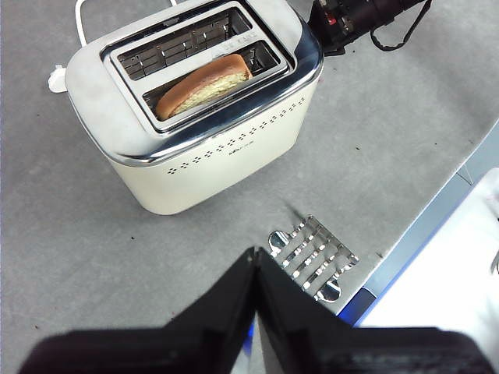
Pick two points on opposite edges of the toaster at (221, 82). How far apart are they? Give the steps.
Physical size: about 24.3 cm
Edges: (98, 147), (313, 34)
Size in pixels = sqrt((313 - 98)^2 + (147 - 34)^2) = 243 px
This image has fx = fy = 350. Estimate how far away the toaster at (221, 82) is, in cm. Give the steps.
Distance from the camera = focal length * physical size / size in pixels = 350 * 24.3 / 243 = 35.0 cm
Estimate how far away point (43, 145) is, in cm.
50.0
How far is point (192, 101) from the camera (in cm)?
32.4
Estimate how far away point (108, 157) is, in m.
0.31
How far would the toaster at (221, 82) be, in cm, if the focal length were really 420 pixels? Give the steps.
Distance from the camera = focal length * physical size / size in pixels = 420 * 24.3 / 243 = 42.0 cm
